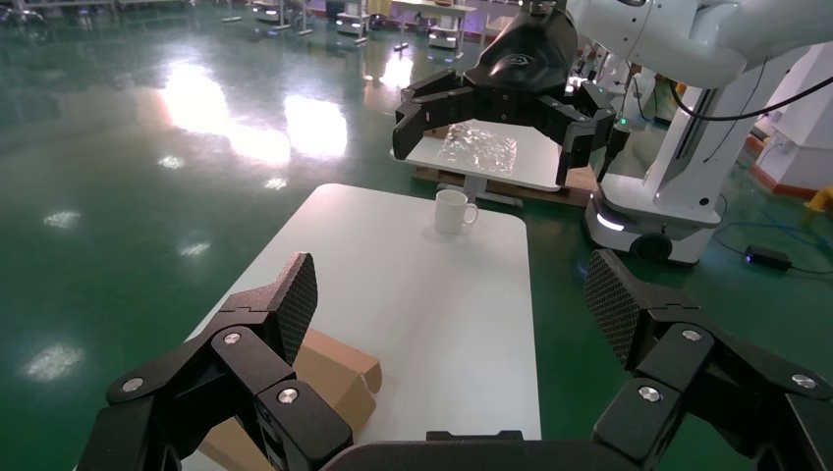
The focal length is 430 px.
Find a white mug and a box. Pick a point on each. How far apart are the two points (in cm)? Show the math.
White mug: at (452, 201), depth ≈ 101.1 cm
Box: at (337, 368), depth ≈ 61.2 cm
Gap in the image plane ≈ 33.9 cm
Depth gap = 101.1 - 61.2 = 39.9 cm
Distance = √(gap in the image plane² + depth gap²) = √(33.9² + 39.9²) = 52.4 cm
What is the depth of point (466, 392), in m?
0.668
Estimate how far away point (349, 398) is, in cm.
58.3
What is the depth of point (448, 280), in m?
0.895
